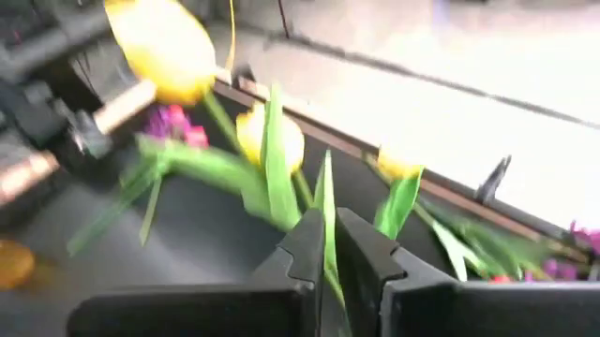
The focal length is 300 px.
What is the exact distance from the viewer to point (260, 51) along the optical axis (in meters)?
2.591

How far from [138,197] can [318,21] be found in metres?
2.603

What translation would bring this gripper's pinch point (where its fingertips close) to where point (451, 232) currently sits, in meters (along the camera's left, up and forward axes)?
(-0.200, -0.074, 0.328)

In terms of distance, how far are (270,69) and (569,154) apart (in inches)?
76.28

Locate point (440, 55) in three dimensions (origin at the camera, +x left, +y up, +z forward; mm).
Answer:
(-935, 786, 2099)

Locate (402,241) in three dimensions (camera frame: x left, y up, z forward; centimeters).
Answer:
(-14.5, -10.8, 45.2)

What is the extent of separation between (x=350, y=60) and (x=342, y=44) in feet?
0.822

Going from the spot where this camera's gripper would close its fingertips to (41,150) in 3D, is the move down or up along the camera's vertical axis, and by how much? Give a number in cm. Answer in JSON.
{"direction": "up", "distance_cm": 5.6}

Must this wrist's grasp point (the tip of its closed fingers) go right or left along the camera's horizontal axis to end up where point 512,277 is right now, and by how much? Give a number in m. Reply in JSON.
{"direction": "right", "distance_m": 0.242}

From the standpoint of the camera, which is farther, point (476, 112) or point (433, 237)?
point (476, 112)

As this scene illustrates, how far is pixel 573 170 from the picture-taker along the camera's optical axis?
1359 millimetres

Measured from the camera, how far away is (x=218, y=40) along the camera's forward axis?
2864 millimetres

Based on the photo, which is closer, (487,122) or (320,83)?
(487,122)

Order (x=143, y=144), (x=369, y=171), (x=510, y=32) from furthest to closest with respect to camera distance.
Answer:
1. (x=510, y=32)
2. (x=143, y=144)
3. (x=369, y=171)

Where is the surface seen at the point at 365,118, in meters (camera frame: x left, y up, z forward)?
(-0.361, 0.304, 1.844)

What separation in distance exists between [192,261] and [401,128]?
4.872ft

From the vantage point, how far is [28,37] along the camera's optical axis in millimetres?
844

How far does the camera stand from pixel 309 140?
617 mm

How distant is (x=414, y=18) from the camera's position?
8.149 ft

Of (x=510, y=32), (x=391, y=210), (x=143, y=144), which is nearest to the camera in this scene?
(x=391, y=210)

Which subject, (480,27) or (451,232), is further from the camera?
(480,27)

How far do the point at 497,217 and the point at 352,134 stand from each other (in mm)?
273

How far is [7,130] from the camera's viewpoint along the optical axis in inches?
22.53

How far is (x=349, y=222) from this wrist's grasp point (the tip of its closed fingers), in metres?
0.019

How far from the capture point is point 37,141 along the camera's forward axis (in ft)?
1.915

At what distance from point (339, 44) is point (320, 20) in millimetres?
502

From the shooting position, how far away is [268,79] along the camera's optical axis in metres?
2.304
